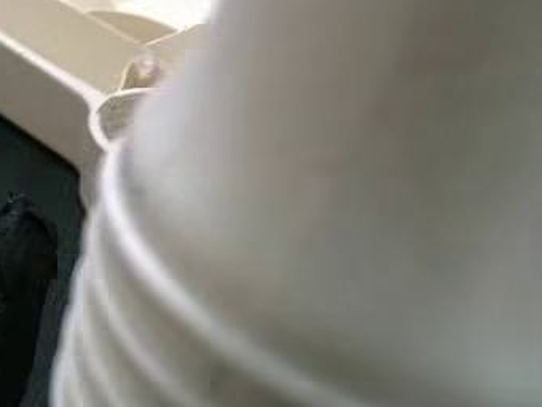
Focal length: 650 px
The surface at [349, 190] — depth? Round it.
7 cm
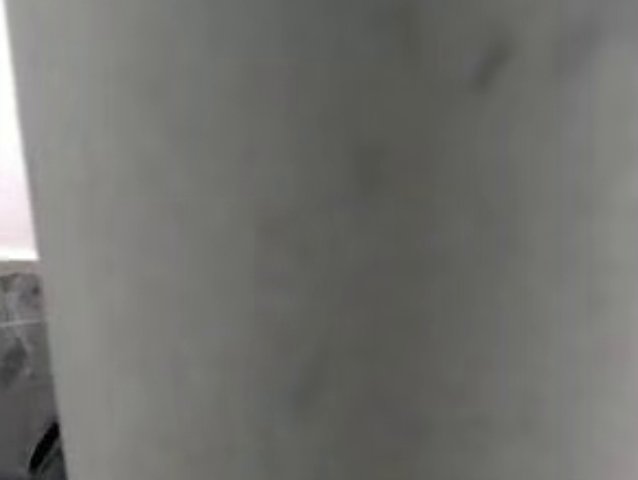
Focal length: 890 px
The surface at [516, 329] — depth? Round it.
5 cm
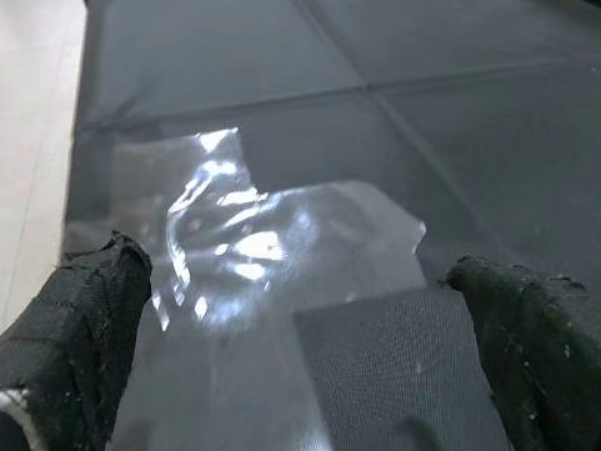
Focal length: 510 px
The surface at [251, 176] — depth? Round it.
25 cm
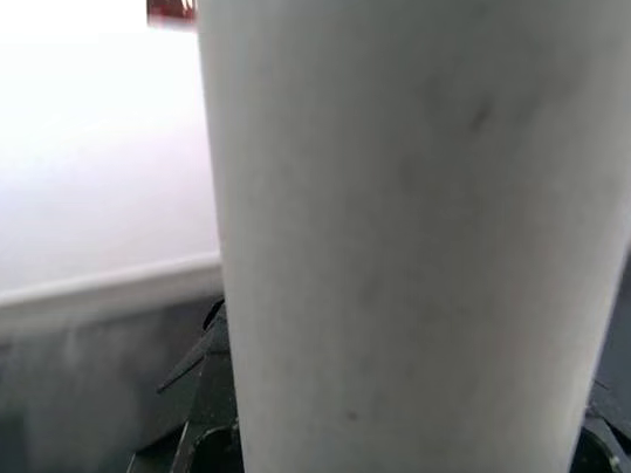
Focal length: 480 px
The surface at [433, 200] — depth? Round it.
4 cm
